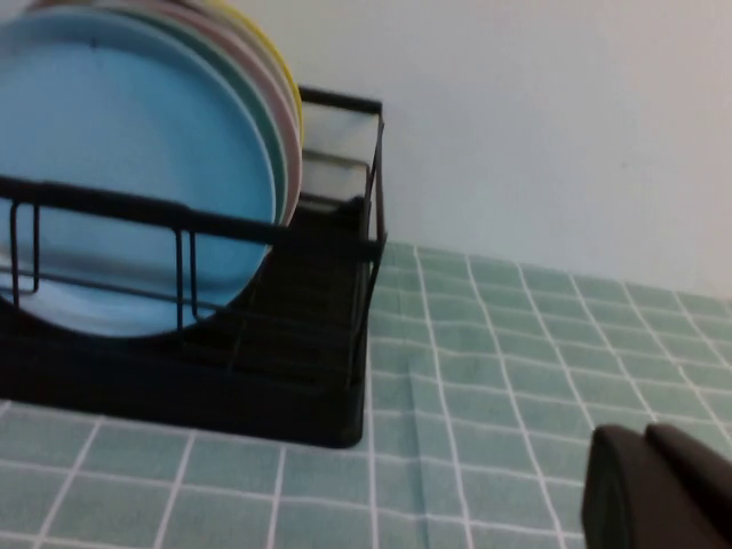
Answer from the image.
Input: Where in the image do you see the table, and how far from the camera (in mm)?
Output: 480,379, 454 mm
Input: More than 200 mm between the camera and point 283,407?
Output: yes
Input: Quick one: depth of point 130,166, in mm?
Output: 363 mm
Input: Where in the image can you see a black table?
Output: can't see any black table
